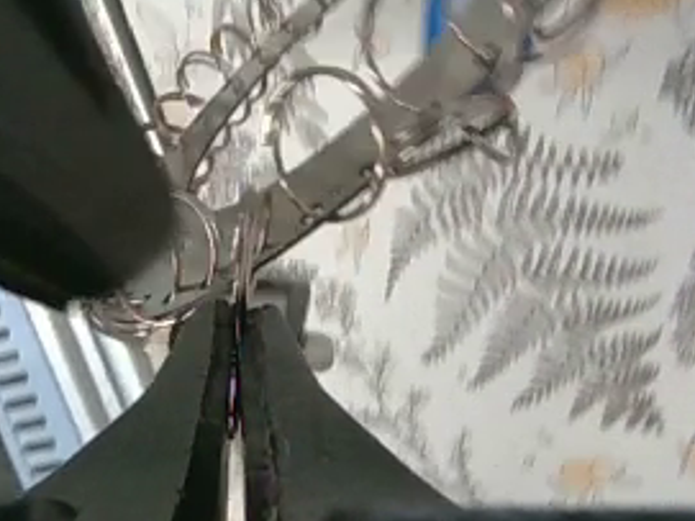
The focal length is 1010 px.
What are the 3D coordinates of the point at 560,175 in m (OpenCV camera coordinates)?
(0.074, -0.030, 0.361)

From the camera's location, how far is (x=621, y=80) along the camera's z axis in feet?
1.14

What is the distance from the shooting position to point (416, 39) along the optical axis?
0.36m

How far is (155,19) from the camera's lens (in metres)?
0.38

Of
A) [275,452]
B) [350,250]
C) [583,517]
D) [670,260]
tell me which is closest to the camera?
[583,517]

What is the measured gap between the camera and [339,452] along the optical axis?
8.9cm

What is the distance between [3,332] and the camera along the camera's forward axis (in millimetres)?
437

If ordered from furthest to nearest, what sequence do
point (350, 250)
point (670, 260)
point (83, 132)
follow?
point (350, 250), point (670, 260), point (83, 132)

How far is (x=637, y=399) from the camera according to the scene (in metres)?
0.38

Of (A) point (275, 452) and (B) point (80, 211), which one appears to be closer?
(B) point (80, 211)

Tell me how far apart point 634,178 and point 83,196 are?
0.32m

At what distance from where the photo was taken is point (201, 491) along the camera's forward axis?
0.08 m

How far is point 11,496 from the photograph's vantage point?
46.7cm

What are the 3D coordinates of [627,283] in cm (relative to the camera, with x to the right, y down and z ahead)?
(9.8, 0.8, 36.9)

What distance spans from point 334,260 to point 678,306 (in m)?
0.12

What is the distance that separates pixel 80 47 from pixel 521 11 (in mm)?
306

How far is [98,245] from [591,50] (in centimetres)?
31.3

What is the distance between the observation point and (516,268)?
376 millimetres

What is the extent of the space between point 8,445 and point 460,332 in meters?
0.22

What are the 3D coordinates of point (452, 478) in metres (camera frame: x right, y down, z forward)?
(0.041, 0.086, 0.410)

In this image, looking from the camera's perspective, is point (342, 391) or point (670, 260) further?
point (342, 391)

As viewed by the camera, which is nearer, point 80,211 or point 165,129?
point 80,211

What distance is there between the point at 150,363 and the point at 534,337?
0.522ft
